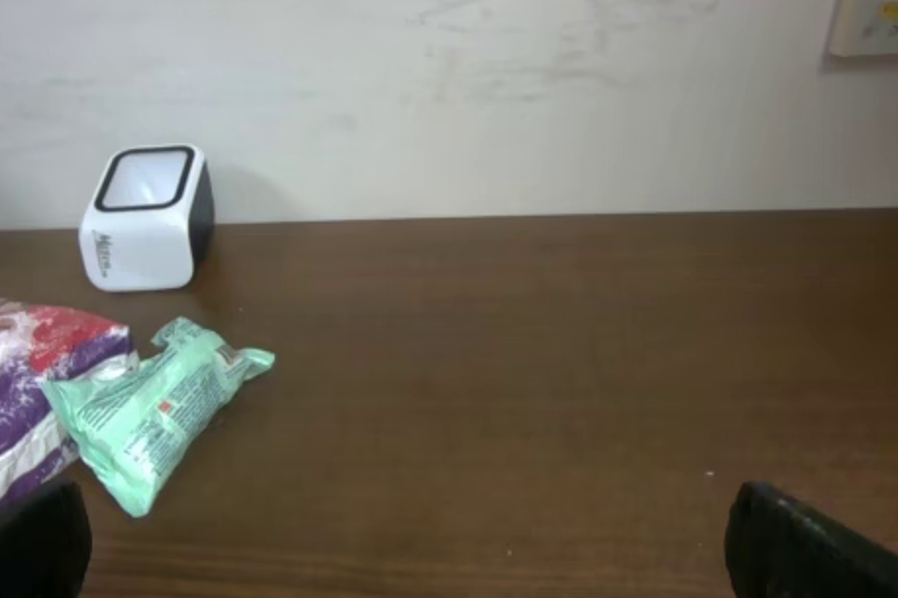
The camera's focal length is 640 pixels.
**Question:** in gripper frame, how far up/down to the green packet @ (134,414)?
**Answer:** down by 12.3 cm

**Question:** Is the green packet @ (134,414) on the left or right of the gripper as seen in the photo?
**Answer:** left

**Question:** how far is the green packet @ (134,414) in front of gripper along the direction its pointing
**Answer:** around 19.1 cm

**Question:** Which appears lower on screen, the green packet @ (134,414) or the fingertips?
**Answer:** the fingertips

